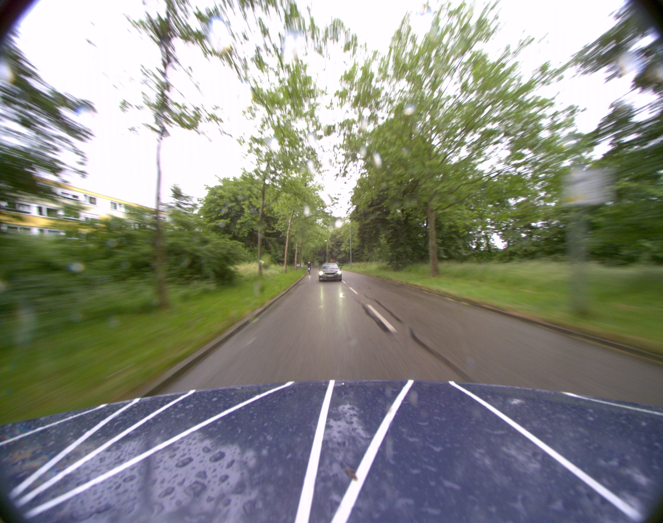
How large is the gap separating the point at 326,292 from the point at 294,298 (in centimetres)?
219

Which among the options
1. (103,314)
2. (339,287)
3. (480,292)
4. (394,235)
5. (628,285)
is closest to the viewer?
(103,314)

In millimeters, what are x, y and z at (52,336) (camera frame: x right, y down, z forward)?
(-5450, 1413, 4523)

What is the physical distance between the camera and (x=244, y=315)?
6.85 metres

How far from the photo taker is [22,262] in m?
6.75

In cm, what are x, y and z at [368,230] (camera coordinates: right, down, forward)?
(405, -376, 2614)

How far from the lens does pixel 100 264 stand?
8.77 meters

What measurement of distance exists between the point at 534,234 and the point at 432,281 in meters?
23.5

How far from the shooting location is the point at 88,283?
769cm

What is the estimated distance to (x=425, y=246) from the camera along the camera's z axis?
24.8 metres

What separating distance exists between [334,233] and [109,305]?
59728 mm

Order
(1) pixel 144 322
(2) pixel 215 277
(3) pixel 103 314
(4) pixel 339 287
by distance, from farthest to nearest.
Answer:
(4) pixel 339 287 > (2) pixel 215 277 > (1) pixel 144 322 > (3) pixel 103 314

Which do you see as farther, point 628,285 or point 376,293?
point 376,293

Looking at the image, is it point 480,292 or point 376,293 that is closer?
point 480,292

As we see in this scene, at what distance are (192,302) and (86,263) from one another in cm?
515

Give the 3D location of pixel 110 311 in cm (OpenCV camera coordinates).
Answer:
(-537, 115, 561)

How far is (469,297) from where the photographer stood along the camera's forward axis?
885 cm

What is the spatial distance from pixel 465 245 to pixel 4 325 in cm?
3515

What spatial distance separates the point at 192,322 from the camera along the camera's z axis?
19.8ft

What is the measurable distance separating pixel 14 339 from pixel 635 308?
44.2 ft

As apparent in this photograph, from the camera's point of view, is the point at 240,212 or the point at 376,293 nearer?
the point at 376,293

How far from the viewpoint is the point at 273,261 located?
38.4 m

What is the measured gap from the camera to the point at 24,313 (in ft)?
16.6
